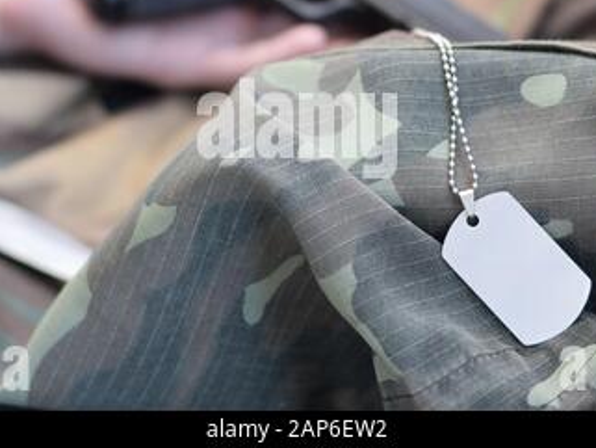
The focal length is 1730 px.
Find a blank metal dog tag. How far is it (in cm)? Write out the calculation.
Location: (517, 268)
Edge pixels: (465, 212), (569, 326)
Span in the image = √((569 − 465)² + (326 − 212)²) = 154 px
Actual span ≈ 5.4 cm
Distance from the camera = focal length × actual span ÷ span in the image = 1730 × 5.4 ÷ 154 = 60.7 cm
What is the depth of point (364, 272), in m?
0.60
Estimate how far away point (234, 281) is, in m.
0.62
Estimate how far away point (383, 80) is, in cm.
62.1
